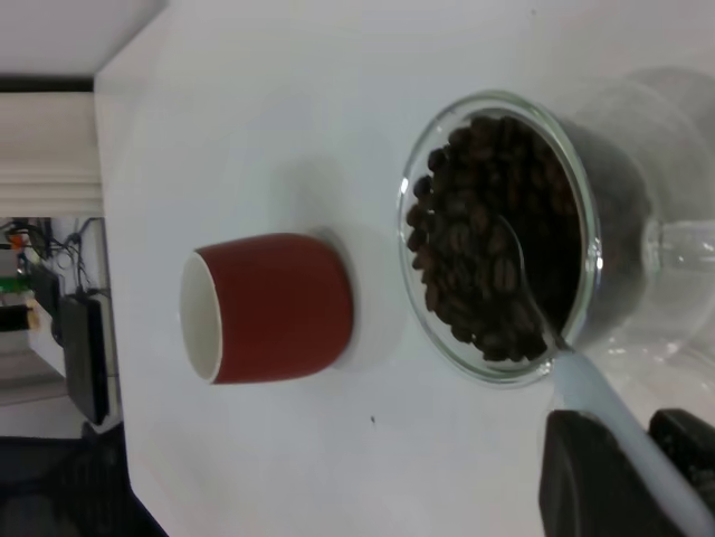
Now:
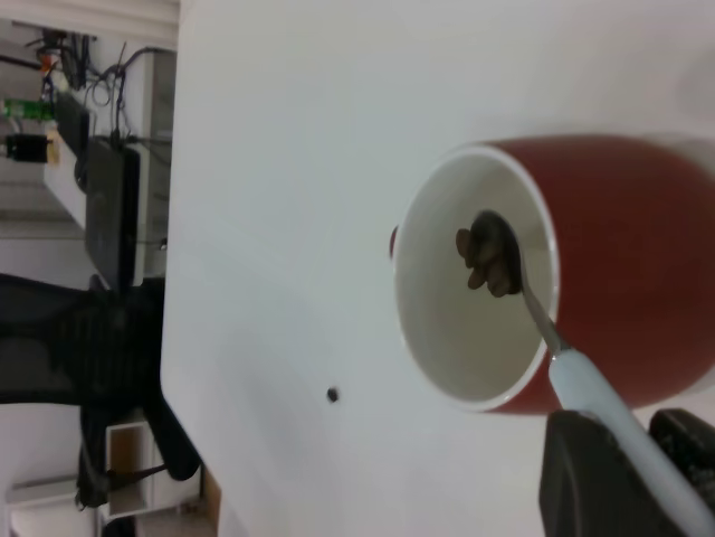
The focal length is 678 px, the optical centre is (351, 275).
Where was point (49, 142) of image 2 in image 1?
[29, 310]
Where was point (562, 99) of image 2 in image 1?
[276, 217]
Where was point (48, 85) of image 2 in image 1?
[23, 260]
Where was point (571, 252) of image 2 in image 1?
[218, 294]
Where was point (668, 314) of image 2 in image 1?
[282, 315]
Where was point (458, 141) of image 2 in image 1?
hidden
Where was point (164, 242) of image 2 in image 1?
hidden
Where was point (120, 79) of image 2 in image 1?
[77, 245]
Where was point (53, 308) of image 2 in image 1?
[50, 461]
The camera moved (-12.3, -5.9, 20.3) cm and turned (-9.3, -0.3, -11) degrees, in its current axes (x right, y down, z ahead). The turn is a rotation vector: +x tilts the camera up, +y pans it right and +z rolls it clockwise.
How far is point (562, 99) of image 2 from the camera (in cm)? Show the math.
Match in image 1: (276, 217)
Lens distortion: small
With the camera's turn undone = (276, 217) rotated by (9.3, 0.3, 11) degrees = (301, 91)
Parallax in x = 301 - 562 = -261 px
Pixels from centre = 301 - 351 = -50 px
Depth = (focal length · move right - pixels from centre · move ahead) / parallax = (678 · (-12.3) - (-50) · 20.3) / (-261) = (-8339.4 - (-1015)) / (-261) = -7324.4 / (-261) = 28.1 cm
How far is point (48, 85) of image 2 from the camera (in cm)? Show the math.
Match in image 1: (23, 260)
Lens distortion: small
With the camera's turn undone = (23, 260) rotated by (9.3, 0.3, 11) degrees = (39, 85)
Parallax in x = 39 - 48 = -9 px, too small to triangulate
Depth by eye ≈ 205.2 cm
